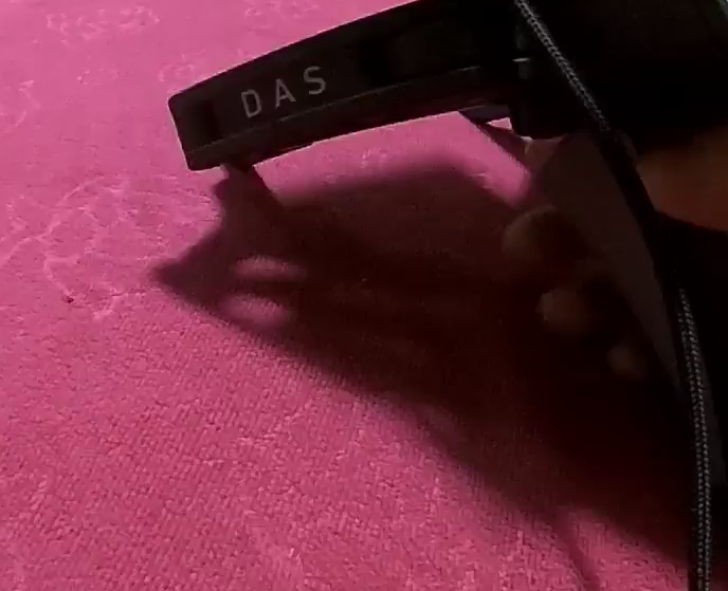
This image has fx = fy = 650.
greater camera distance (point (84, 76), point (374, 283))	Point (84, 76).
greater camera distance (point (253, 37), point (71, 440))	Point (253, 37).
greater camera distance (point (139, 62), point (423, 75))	Point (139, 62).
